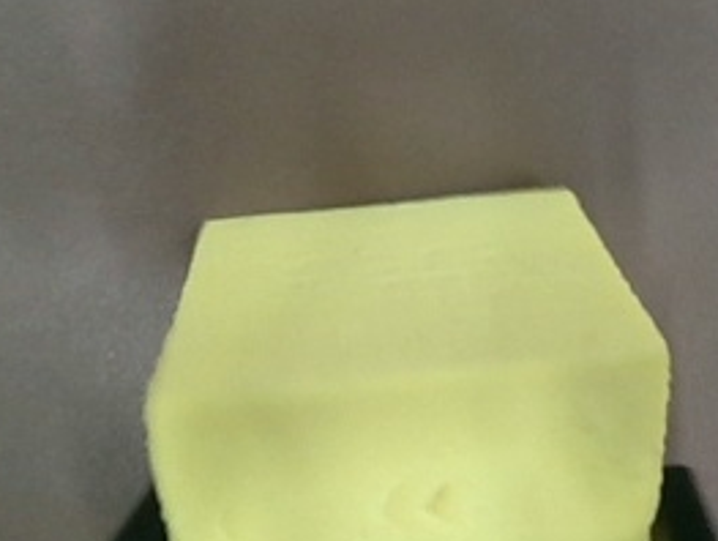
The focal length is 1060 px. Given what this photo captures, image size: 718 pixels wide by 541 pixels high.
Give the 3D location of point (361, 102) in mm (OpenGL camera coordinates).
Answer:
(1, 28, -175)

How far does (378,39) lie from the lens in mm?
170

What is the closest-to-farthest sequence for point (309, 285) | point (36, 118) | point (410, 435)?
point (410, 435), point (309, 285), point (36, 118)

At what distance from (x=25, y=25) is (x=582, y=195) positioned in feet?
0.313

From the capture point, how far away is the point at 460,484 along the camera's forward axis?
0.130 m

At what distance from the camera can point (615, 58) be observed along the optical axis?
174 mm

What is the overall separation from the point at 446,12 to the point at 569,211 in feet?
0.125

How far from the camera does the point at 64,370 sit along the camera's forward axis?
0.188 meters

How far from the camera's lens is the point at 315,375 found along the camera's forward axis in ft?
0.414

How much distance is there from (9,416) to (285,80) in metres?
0.073

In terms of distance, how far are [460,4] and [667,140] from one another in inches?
1.77

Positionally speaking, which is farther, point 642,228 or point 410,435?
point 642,228

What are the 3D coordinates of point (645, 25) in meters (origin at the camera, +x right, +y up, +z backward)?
(0.049, 0.041, -0.172)

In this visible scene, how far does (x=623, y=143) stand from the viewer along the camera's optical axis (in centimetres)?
18.0

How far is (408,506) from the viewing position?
13.1cm

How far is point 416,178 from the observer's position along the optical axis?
0.181 metres

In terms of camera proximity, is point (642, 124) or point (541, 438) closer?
point (541, 438)

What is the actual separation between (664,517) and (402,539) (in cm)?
3.5

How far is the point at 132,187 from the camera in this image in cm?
17.7

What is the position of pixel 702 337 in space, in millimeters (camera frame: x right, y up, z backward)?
(65, -13, -197)

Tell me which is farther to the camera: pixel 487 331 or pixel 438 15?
pixel 438 15

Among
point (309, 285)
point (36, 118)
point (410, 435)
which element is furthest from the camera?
point (36, 118)
